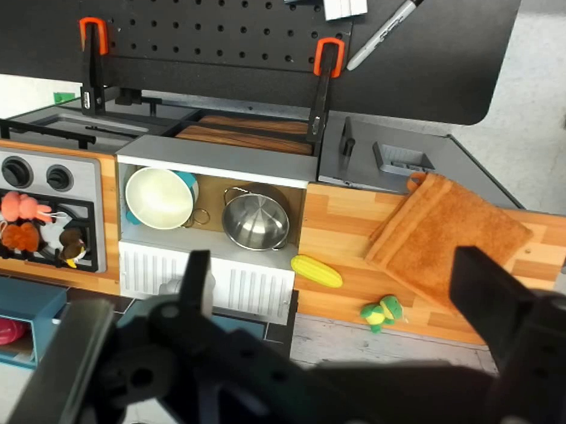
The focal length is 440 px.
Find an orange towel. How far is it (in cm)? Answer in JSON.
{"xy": [445, 219], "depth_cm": 66.6}
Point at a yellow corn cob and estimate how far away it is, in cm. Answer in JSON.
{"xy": [308, 267], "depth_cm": 73.7}
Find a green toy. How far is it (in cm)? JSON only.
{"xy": [381, 312], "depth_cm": 74.0}
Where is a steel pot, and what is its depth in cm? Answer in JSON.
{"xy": [254, 218], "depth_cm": 81.7}
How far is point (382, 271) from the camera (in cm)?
71.1
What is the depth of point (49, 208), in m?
0.764
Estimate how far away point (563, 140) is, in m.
1.141
